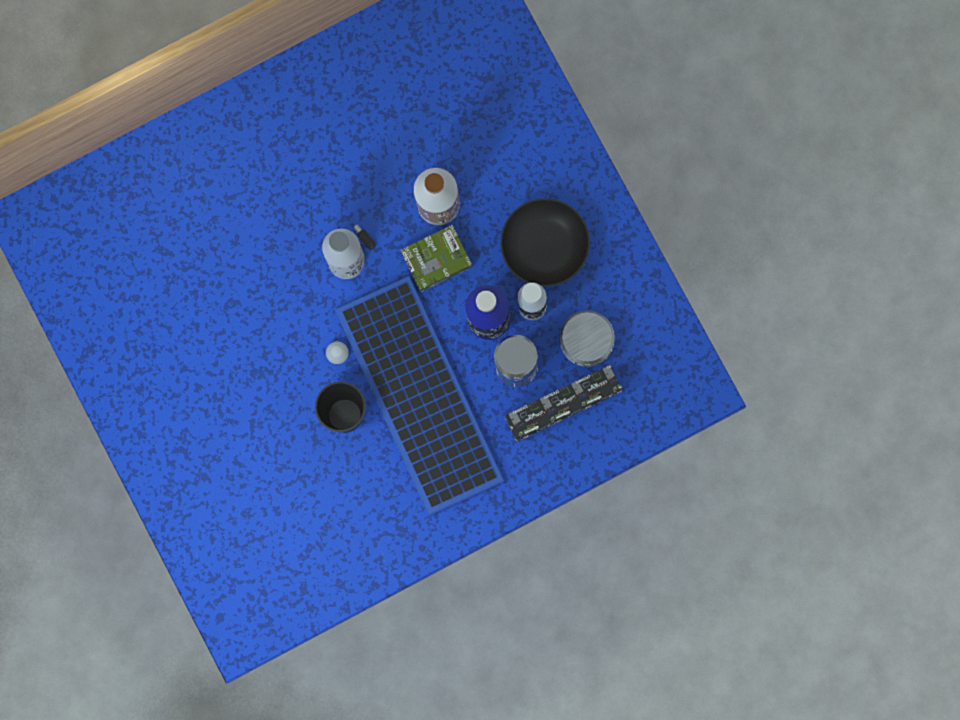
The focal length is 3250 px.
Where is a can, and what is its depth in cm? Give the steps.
Position in the image: (587, 338)
Edges: (587, 310), (587, 366)
Span in pixels = 366 - 310 = 56 px
True span: about 8.8 cm
Depth = focal length * true span / span in pixels = 3250 * 8.8 / 56 = 510.7 cm
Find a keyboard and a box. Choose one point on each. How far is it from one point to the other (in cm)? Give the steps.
Keyboard: pixel (419, 395), depth: about 508.6 cm
Box: pixel (563, 403), depth: about 504.7 cm
Difference in the image plane: about 22.5 cm
Depth difference = 508.6 - 504.7 = 3.9 cm
Distance = sqrt(difference in the image plane^2 + depth difference^2) = sqrt(22.5^2 + 3.9^2) = 22.8 cm
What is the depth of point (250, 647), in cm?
505.2
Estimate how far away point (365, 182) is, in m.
5.15
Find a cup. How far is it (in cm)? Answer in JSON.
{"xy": [340, 407], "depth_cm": 509.7}
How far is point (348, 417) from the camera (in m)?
5.09
